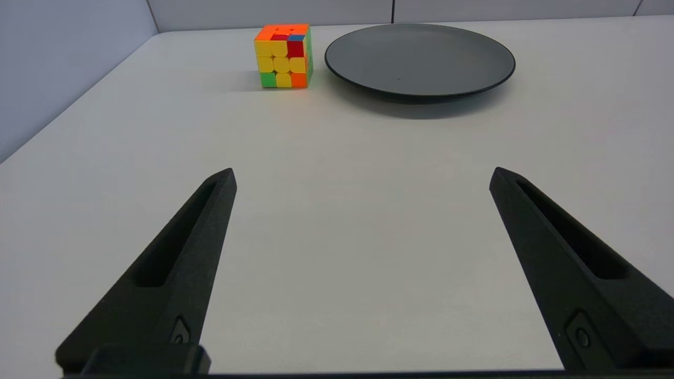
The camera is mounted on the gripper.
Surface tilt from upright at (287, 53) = 0 degrees
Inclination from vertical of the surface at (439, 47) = 82 degrees
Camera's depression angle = 42 degrees
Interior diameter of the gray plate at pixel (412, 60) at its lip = 20.8 cm
